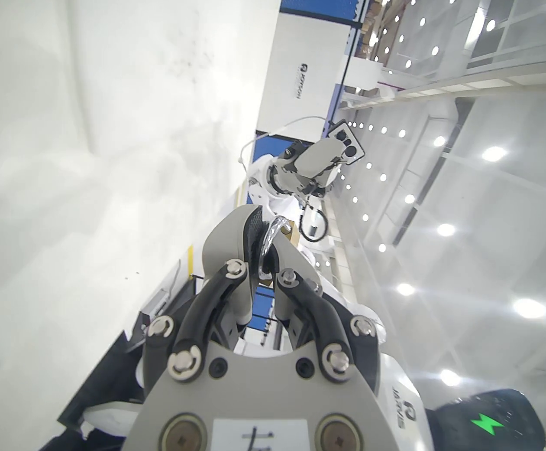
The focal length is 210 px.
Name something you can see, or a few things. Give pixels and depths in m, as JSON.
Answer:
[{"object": "silver shackle", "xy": [275, 227], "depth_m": 0.116}]

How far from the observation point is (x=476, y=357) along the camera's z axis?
11.421 feet

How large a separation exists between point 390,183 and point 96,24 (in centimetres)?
661.7

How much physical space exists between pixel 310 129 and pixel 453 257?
3.865 m

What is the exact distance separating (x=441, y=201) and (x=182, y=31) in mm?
5622

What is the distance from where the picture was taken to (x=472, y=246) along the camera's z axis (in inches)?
147.71

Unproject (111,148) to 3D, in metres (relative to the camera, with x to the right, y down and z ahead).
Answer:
(-0.139, -0.066, 0.167)

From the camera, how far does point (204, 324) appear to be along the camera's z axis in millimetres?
71

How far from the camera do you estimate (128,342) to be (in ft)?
2.529

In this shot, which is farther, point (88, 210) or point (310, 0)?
point (310, 0)

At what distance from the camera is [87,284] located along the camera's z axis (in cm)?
18.5

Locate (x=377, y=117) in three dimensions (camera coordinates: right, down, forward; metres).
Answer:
(3.294, -3.407, 6.469)

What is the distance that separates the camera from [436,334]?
4.113 meters

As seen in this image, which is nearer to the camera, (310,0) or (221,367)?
(221,367)

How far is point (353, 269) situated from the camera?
6335 millimetres

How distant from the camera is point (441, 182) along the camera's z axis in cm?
444.8

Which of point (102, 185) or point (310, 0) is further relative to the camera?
point (310, 0)

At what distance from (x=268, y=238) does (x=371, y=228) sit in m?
6.634
